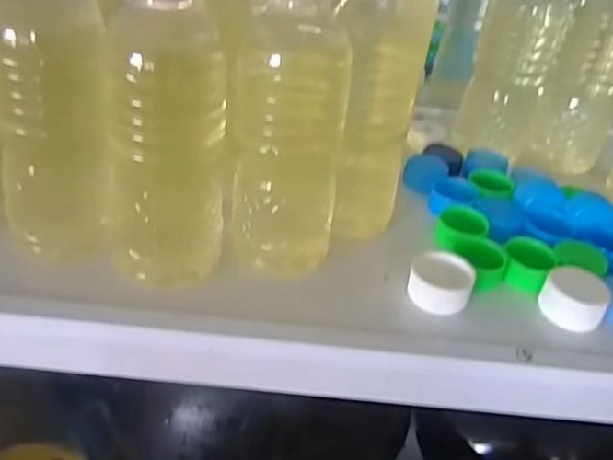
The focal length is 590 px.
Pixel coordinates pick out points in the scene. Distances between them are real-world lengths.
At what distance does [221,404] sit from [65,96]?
276mm

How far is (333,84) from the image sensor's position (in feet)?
0.943

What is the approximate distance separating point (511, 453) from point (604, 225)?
0.832 ft

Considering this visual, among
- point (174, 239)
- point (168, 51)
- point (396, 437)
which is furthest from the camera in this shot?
point (396, 437)

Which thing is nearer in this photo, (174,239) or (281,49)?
(281,49)

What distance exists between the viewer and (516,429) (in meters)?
0.526

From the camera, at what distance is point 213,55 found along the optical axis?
26.7 cm

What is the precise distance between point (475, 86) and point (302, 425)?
300mm

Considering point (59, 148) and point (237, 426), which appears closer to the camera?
point (59, 148)

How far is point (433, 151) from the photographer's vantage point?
0.453 m

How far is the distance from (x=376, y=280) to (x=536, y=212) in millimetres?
122

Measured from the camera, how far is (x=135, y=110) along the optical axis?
0.877 feet

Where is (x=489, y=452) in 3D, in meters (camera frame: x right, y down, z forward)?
(0.167, 0.201, 0.546)

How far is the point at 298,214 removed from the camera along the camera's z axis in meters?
0.324

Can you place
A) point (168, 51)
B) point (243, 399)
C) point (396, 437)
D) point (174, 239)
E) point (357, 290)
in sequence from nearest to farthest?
point (168, 51) → point (174, 239) → point (357, 290) → point (243, 399) → point (396, 437)

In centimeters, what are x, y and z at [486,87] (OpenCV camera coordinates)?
(13.7, -10.9, 43.8)

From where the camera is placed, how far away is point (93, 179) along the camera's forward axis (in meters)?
0.312

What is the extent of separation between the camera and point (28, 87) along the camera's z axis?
0.912 ft

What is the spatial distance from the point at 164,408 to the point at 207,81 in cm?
30.2

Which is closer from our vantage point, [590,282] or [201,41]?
[201,41]

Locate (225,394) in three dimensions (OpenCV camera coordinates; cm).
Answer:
(-6.3, 12.7, 46.7)

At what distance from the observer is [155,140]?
27.7 cm

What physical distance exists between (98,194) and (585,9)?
1.162 ft
